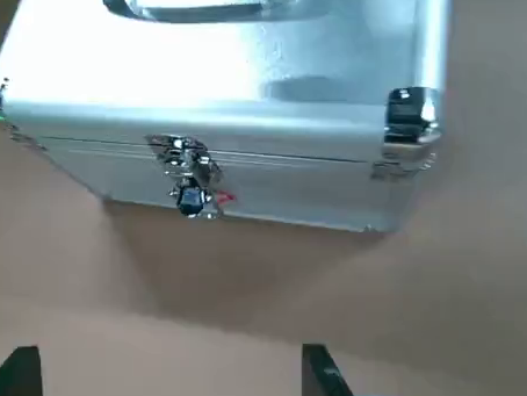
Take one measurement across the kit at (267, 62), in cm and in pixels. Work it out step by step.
True size ≈ 23.8 cm
Edge pixels: (1, 46), (445, 73)
Size in the image = √((445 - 1)² + (73 - 46)²) = 445 px
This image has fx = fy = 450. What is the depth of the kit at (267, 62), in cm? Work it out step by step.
Distance = focal length · true size / size in the image = 450 · 23.8 / 445 = 24.1 cm
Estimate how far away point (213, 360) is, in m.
0.321
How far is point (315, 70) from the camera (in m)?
0.205
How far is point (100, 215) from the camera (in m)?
0.391
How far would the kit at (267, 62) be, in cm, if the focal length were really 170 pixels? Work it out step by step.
Distance = focal length · true size / size in the image = 170 · 23.8 / 445 = 9.1 cm
